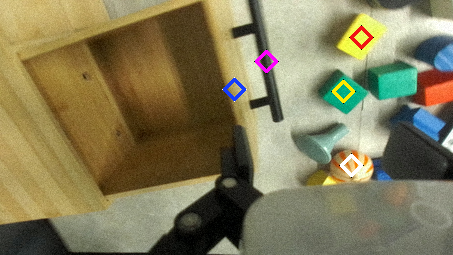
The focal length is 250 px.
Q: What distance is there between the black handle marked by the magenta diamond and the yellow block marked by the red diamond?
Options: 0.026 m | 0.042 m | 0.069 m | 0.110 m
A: 0.110 m
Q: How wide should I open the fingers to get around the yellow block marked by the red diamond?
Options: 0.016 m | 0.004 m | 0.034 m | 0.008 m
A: 0.034 m
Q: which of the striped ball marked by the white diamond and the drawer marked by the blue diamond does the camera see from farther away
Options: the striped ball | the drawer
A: the striped ball
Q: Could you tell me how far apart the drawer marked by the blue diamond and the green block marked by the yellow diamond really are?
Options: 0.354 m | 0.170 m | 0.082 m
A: 0.170 m
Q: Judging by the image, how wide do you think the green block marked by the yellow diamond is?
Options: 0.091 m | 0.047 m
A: 0.047 m
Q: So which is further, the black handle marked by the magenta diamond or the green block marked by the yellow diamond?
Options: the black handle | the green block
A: the green block
